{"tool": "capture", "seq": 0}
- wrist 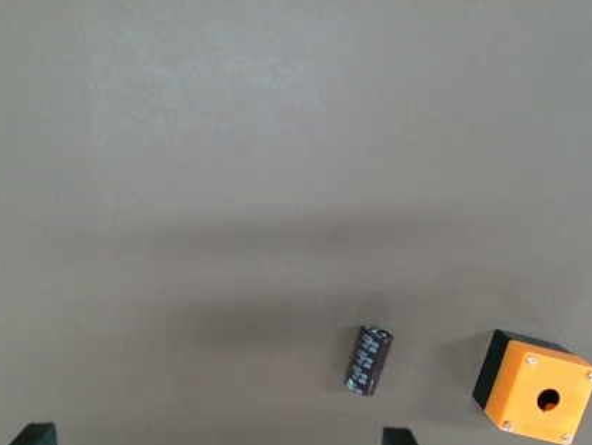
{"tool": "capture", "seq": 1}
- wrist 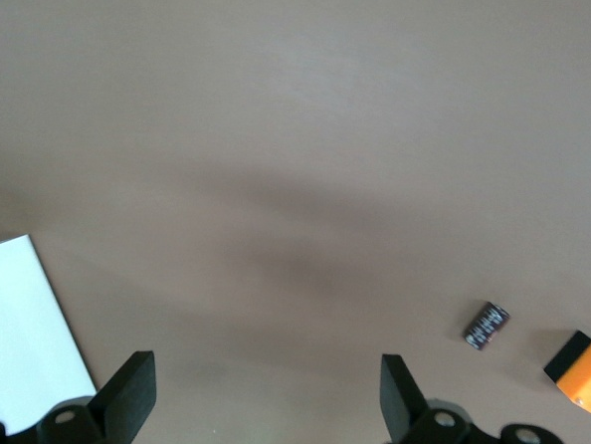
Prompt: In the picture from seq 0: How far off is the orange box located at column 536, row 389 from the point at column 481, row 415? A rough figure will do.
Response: 0.08 m

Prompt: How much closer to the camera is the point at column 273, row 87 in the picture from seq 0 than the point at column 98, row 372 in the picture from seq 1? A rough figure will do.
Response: 0.08 m

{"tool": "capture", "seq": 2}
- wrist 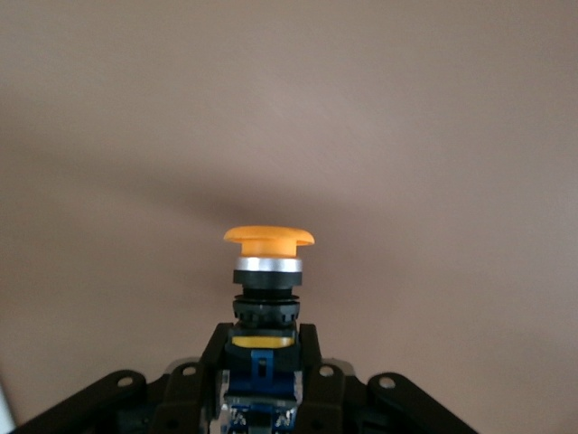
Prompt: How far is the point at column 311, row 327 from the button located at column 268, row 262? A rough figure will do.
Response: 0.04 m

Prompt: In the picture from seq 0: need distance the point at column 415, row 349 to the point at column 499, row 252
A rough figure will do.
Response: 0.13 m

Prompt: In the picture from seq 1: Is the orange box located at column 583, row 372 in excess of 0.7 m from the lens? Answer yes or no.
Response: no

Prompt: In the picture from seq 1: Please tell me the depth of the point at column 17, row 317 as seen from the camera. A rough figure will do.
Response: 0.48 m

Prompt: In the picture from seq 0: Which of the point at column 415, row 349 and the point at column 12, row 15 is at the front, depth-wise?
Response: the point at column 12, row 15

